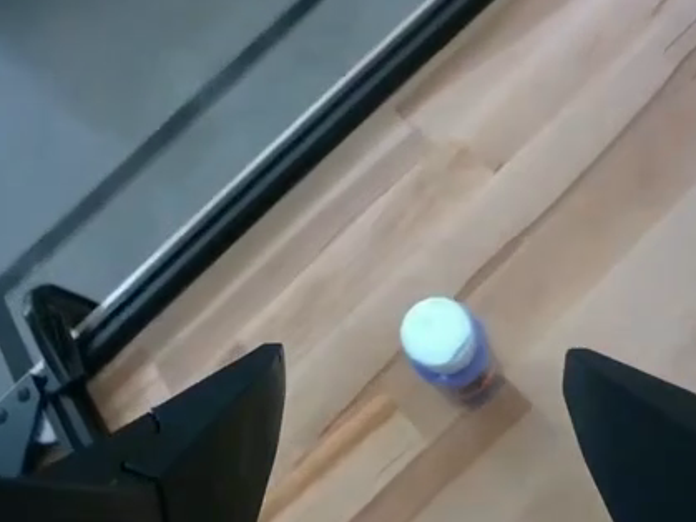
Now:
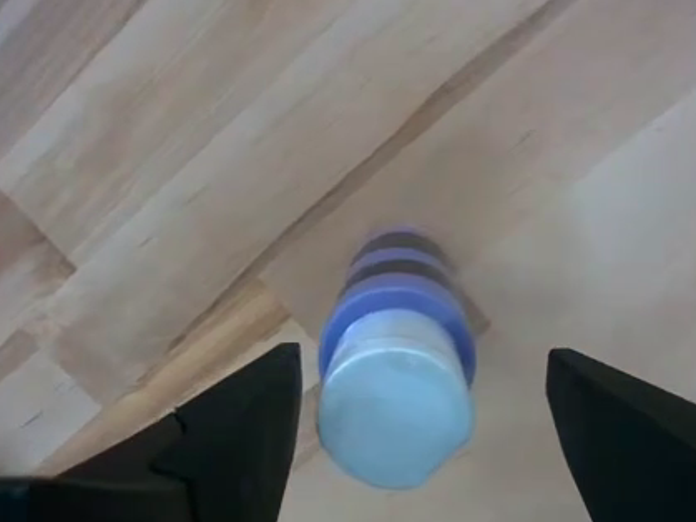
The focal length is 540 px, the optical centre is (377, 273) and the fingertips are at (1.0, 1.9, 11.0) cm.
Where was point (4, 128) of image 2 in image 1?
[250, 307]
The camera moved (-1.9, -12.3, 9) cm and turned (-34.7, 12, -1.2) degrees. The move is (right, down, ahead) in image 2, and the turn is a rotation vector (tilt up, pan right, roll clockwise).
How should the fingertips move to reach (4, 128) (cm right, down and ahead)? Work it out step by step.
In image 1: (250, 307)
Lens distortion: small
With the camera's turn undone = (250, 307) rotated by (34.7, -12, 1.2) degrees = (87, -73)
Shift in y = -73 - 128 = -201 px
Pixels from centre = -73 - 273 = -346 px
Depth = (focal length * move down - pixels from centre * move ahead) / shift = (540 * (-12.3) - (-346) * 9) / (-201) = (-6642 - (-3114)) / (-201) = -3528 / (-201) = 17.6 cm
Right of the camera ≈ -12.3 cm
Down from the camera ≈ -4.8 cm
Offset = (right, down, depth) - fingertips = (-12.3, -4.8, 17.6) - (1.0, 1.9, 11.0) = (-13.3, -6.7, 6.6) cm
Between the fingers? no
